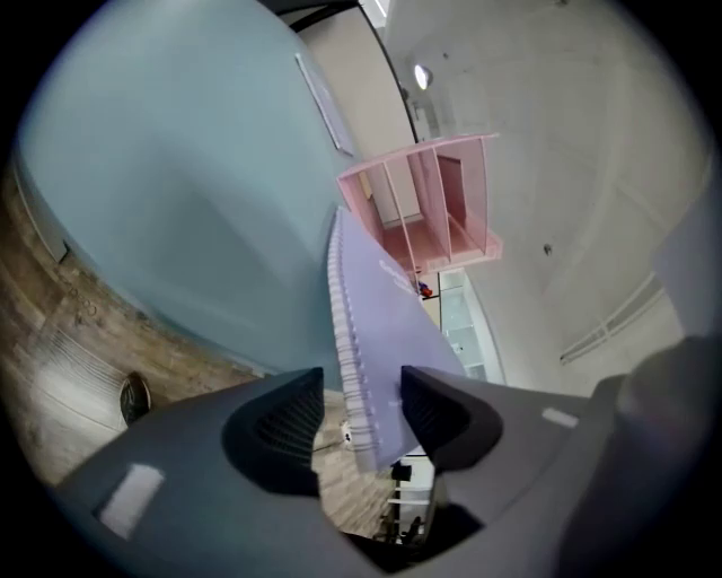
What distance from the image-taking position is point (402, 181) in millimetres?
689

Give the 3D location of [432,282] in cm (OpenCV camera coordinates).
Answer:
(54.8, -2.5, 129.7)

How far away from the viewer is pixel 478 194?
0.965 ft

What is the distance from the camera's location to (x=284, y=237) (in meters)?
0.12

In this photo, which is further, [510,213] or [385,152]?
[510,213]

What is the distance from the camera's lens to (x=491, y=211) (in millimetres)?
3690

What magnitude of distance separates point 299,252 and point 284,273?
0.03m

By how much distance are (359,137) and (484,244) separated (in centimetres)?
62.8

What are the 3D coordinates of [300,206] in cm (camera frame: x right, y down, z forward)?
(-6.2, -7.9, 15.2)

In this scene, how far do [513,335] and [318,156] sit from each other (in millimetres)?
4094

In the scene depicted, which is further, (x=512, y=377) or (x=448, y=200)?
(x=512, y=377)

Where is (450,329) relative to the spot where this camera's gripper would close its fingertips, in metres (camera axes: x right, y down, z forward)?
(2.732, 1.312, 4.828)

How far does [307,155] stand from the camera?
0.579ft

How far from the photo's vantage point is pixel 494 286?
3310mm

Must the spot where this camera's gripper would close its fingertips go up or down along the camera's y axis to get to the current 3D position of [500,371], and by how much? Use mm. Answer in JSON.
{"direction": "down", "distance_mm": 1615}

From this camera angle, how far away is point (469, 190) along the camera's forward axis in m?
0.32

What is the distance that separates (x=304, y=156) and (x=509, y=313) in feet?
13.82

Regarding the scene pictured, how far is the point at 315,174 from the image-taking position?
19.0 cm

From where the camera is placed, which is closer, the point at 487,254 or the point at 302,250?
the point at 302,250

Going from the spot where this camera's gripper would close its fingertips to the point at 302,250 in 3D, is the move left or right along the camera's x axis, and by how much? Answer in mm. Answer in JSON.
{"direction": "left", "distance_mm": 62}

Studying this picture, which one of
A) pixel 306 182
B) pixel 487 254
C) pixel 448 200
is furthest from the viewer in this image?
pixel 448 200

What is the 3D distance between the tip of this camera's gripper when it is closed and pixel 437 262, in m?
0.37

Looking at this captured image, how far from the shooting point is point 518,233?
294.1 cm

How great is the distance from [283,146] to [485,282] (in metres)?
4.42

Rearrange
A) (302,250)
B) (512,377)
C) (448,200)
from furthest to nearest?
(512,377)
(448,200)
(302,250)

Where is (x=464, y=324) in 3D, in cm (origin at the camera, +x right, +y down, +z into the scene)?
(313.9, 121.2, 480.1)

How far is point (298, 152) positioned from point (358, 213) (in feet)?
0.52
